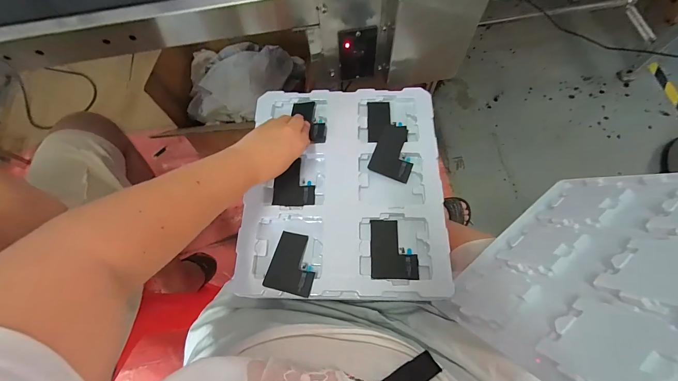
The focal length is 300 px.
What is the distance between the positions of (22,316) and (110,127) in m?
0.636

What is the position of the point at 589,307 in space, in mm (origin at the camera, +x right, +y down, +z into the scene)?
(254, 119, 301)

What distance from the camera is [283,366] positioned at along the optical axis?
200mm

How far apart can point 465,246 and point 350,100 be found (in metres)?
0.358

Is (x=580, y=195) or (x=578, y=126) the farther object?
(x=578, y=126)

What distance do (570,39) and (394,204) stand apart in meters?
1.263

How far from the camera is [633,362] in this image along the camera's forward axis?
245 millimetres

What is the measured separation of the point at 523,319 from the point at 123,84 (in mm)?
1589

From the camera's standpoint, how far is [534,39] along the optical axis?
120.6 centimetres

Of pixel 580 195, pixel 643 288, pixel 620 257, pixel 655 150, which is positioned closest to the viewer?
pixel 643 288

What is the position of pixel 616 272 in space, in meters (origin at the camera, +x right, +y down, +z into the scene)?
(0.296, 0.087, 0.317)

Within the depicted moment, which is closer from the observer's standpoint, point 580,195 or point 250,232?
point 250,232

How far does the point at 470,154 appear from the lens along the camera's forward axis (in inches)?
43.81

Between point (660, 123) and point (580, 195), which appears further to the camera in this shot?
point (660, 123)

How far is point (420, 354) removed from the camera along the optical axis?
1.092 feet

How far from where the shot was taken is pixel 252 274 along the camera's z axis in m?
0.385

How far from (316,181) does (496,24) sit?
1.261m

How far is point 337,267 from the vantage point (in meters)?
0.383

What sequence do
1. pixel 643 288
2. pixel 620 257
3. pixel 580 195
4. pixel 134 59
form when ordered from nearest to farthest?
pixel 643 288 < pixel 620 257 < pixel 580 195 < pixel 134 59

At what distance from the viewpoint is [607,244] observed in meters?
0.355

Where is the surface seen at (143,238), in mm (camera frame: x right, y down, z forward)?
(-148, 36, 225)

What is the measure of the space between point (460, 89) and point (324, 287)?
1.108 metres

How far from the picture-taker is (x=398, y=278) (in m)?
0.378
